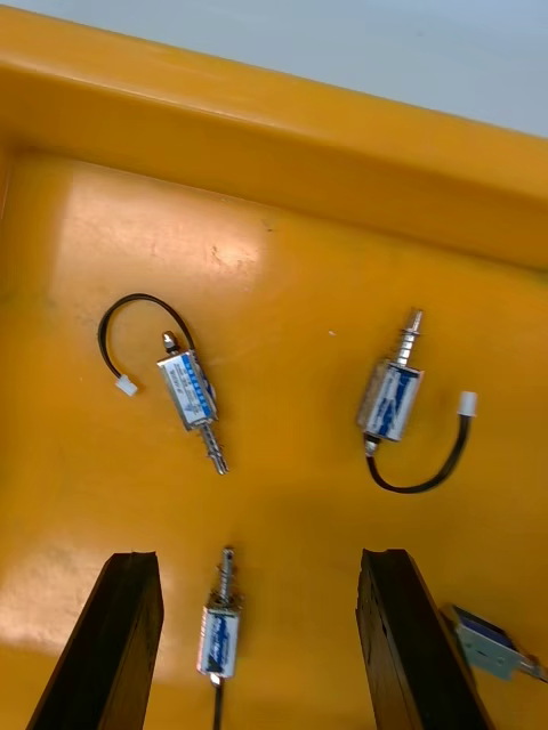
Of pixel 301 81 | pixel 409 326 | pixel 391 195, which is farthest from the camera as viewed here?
pixel 409 326

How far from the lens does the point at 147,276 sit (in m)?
0.187

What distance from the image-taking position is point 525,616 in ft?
0.639

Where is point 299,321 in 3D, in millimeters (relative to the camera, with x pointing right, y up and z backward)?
(15, 14, -187)

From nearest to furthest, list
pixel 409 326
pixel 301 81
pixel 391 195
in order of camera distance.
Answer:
pixel 301 81 → pixel 391 195 → pixel 409 326

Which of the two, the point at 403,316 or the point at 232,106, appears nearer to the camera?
the point at 232,106

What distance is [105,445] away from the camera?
19.3cm

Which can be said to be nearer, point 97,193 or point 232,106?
point 232,106

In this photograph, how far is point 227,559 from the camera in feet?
0.620

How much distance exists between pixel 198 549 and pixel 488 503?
12.7cm

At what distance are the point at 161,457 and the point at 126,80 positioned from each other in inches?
5.49

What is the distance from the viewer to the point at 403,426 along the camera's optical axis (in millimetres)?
176

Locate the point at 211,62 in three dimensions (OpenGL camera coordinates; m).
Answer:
(-0.013, 0.076, -0.115)

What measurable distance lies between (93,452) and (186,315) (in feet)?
0.236

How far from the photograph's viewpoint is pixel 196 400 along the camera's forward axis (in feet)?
0.580

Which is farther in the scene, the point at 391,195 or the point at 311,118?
the point at 391,195

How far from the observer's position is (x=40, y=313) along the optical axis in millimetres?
189

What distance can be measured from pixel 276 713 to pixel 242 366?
16.0cm

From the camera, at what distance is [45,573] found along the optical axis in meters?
0.198

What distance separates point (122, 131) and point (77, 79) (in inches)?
1.00

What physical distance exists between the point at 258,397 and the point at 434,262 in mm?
92

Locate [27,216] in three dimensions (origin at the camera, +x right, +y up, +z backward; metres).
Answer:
(-0.098, 0.058, -0.186)

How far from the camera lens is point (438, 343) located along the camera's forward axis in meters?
0.187
